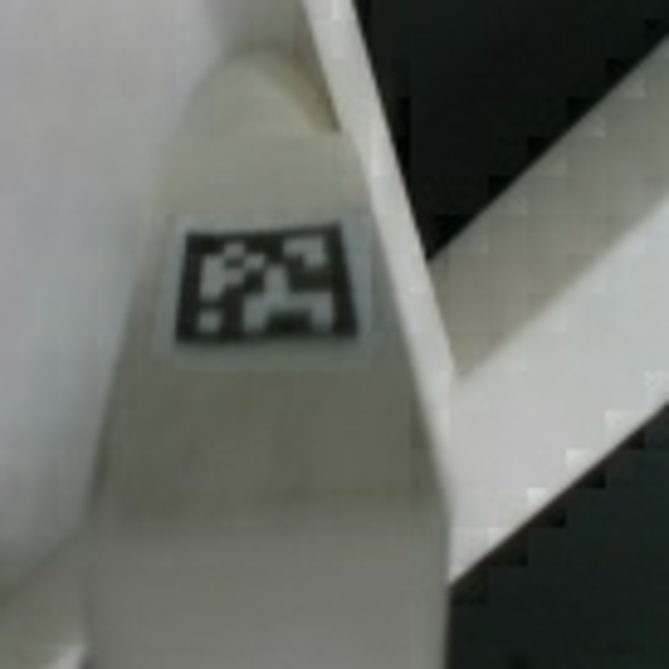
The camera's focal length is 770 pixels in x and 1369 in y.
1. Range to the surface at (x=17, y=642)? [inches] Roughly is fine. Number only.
6
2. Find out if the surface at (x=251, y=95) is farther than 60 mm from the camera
Yes
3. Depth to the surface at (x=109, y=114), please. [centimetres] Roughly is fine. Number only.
14
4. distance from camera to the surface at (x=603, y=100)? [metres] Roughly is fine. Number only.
0.16
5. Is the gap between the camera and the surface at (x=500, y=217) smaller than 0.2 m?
Yes
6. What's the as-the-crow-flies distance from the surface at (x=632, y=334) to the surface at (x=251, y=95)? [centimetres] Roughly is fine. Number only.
7
